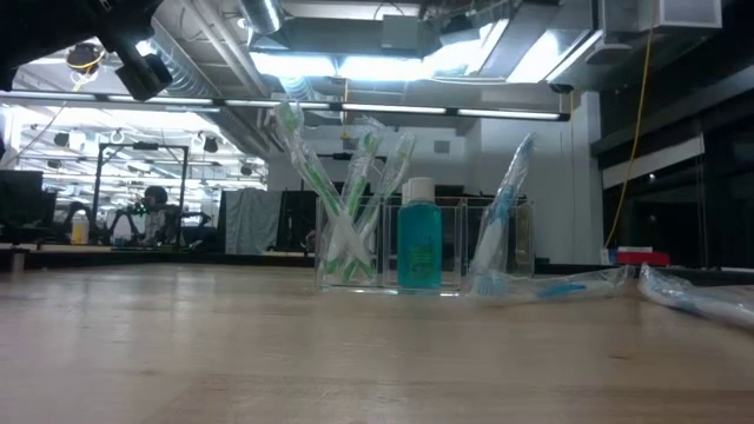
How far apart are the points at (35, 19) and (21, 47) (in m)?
0.039
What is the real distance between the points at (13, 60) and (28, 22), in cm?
5.6
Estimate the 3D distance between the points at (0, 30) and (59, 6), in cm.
6.3
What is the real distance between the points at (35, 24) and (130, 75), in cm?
7.9
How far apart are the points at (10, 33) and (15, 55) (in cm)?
2.6
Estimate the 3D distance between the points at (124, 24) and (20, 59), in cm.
12.2
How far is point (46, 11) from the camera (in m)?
0.324
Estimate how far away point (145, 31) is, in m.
0.368
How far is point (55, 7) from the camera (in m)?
0.322
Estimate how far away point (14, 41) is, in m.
0.341
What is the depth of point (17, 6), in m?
0.324
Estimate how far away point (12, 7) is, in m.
0.322
